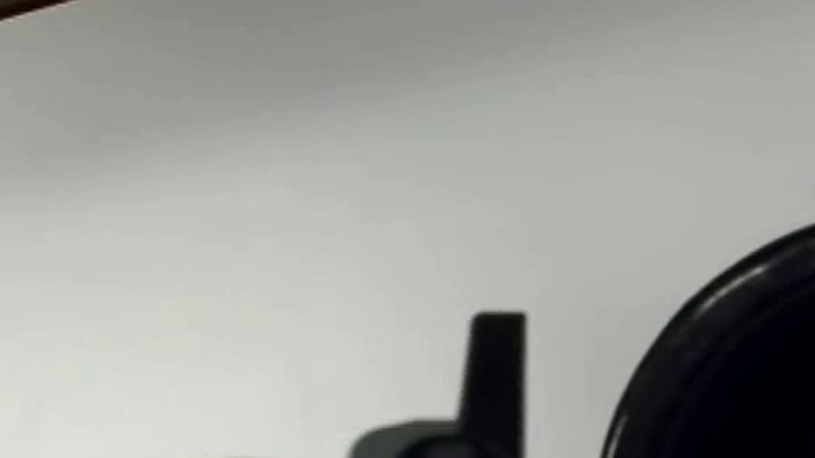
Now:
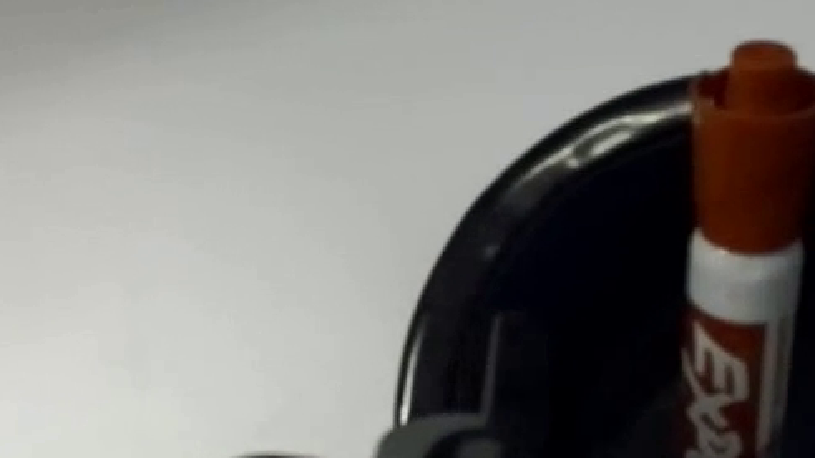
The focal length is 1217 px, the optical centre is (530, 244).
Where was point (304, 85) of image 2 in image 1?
[489, 160]
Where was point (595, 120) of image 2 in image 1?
[800, 239]
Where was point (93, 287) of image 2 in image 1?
[275, 334]
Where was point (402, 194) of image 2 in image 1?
[575, 274]
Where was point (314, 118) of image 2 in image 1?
[496, 193]
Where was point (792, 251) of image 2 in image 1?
out of view
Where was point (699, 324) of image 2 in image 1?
out of view
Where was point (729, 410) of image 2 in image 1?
out of view
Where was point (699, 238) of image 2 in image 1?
out of view
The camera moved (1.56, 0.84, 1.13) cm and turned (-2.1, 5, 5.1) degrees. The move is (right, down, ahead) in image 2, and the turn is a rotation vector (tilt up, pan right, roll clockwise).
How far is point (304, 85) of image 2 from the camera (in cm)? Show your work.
Match in image 1: (489, 160)
Lens distortion: small
With the camera's turn undone = (489, 160) rotated by (2.1, -5, -5.1) degrees = (373, 123)
Disparity in x = 373 - 304 = 69 px
Pixels from centre = 373 - 530 = -157 px
Depth = (focal length * move right - pixels from centre * move ahead) / disparity = (1217 * 1.56 - (-157) * 1.13) / 69 = (1898.52 - (-177.41)) / 69 = 2075.93 / 69 = 30.1 cm
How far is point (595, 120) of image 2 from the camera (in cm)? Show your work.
Match in image 1: (800, 239)
Lens distortion: small
With the camera's turn undone = (800, 239) rotated by (2.1, -5, -5.1) degrees = (687, 176)
Disparity in x = 687 - 595 = 92 px
Pixels from centre = 687 - 530 = 157 px
Depth = (focal length * move right - pixels from centre * move ahead) / disparity = (1217 * 1.56 - 157 * 1.13) / 92 = (1898.52 - 177.41) / 92 = 1721.11 / 92 = 18.7 cm
